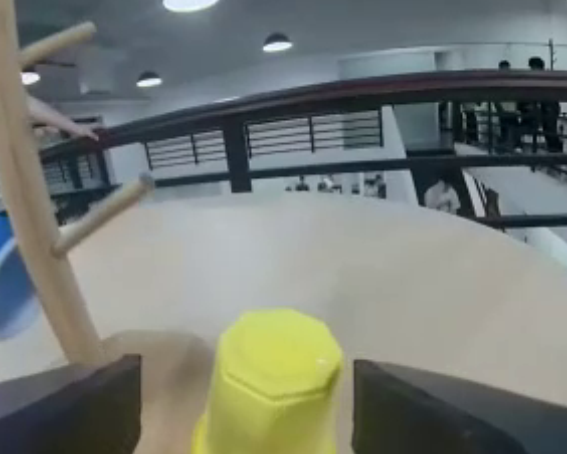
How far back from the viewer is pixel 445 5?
15.179 feet

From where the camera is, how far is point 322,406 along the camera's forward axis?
0.108 m

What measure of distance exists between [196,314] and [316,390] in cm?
20.3

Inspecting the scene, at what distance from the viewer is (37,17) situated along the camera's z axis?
10.033 feet

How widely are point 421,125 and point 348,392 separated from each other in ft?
24.020

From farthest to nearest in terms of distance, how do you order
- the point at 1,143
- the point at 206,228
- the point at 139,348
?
1. the point at 206,228
2. the point at 139,348
3. the point at 1,143

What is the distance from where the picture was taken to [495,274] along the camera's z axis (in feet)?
0.940

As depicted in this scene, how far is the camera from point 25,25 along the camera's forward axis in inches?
121.37

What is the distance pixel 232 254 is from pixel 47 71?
5312 mm

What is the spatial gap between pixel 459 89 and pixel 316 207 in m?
0.524

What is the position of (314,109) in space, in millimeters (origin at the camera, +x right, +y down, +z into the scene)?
(92, -329, 820)

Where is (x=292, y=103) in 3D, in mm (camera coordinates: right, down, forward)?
(30, -348, 818)

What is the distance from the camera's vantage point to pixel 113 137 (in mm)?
987

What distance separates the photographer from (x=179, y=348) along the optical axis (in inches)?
8.79

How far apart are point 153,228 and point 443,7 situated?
21.955 ft

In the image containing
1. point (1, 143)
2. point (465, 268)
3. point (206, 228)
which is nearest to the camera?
point (1, 143)

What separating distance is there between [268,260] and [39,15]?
17.878ft

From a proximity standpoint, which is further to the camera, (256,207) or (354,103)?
(354,103)

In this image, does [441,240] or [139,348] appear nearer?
[139,348]

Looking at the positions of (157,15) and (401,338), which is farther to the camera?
(157,15)

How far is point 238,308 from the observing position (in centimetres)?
28.7

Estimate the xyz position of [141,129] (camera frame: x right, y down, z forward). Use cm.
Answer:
(-49.0, -34.1, 95.4)

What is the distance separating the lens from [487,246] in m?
0.342
